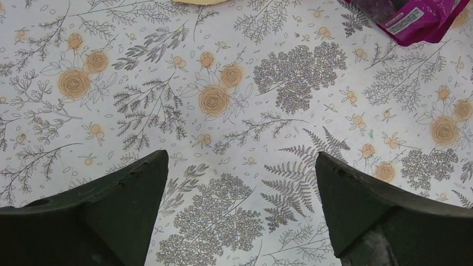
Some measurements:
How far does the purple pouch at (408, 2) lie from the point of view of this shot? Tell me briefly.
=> 29.9 cm or so.
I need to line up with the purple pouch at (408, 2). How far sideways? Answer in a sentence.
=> My estimate is 19.5 cm to the right.
